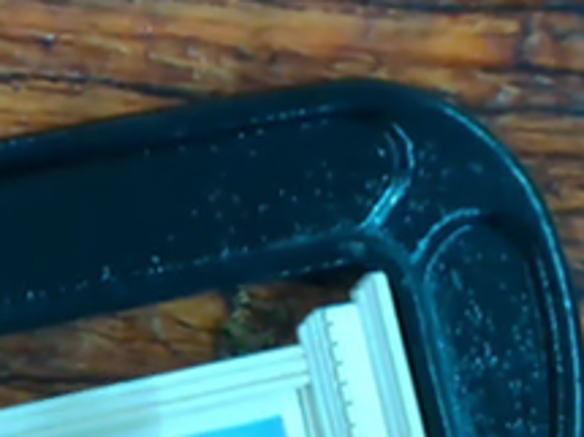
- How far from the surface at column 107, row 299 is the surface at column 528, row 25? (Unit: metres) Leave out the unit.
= 0.125
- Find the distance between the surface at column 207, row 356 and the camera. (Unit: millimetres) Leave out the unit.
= 304
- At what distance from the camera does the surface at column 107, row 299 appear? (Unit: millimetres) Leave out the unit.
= 286
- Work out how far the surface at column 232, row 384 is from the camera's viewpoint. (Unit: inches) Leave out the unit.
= 11.4
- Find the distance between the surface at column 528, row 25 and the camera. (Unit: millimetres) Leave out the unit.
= 311
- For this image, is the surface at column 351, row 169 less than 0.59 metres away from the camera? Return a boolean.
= True
